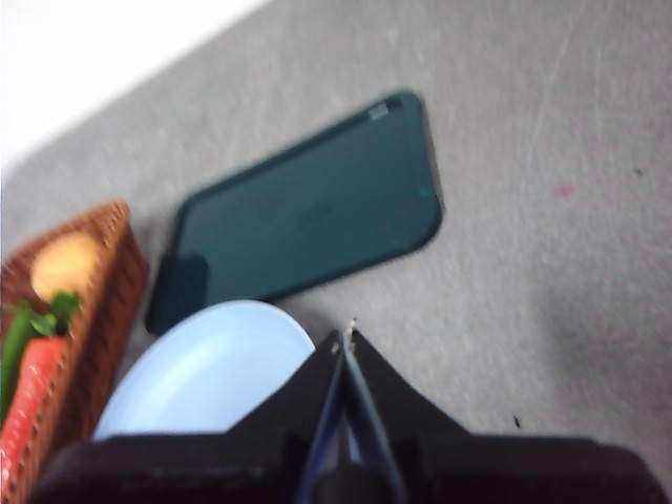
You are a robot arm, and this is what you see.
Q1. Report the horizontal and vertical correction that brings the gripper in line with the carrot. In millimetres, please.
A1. 241 mm left, 148 mm down

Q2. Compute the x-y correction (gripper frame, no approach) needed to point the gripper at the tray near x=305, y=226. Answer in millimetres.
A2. 31 mm left, 44 mm down

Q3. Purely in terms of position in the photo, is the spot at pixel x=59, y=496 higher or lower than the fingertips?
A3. lower

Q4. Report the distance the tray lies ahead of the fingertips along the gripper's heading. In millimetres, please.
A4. 247 mm

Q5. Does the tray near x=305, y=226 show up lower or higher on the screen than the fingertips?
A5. higher

